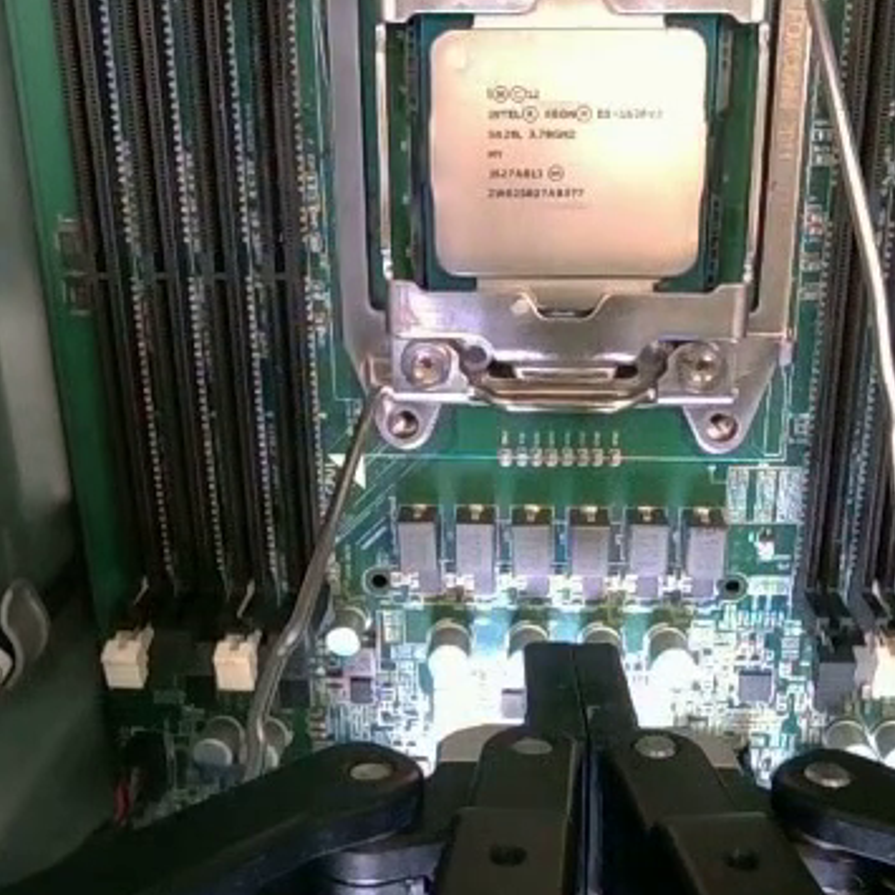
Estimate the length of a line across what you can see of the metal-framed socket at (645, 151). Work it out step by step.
Actual size ≈ 8.2 cm
Endpoints: (334, 170), (847, 140)
Size in the image = √((847 − 334)² + (170 − 140)²) = 514 px
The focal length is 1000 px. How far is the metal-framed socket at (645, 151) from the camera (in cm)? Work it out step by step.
Depth = focal length × actual size / size in the image = 1000 × 8.2 / 514 = 16.0 cm
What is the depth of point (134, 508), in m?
0.184
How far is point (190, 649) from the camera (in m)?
0.180
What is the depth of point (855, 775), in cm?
10.2
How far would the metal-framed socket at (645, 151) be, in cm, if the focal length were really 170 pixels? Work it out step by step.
Depth = focal length × actual size / size in the image = 170 × 8.2 / 514 = 2.7 cm
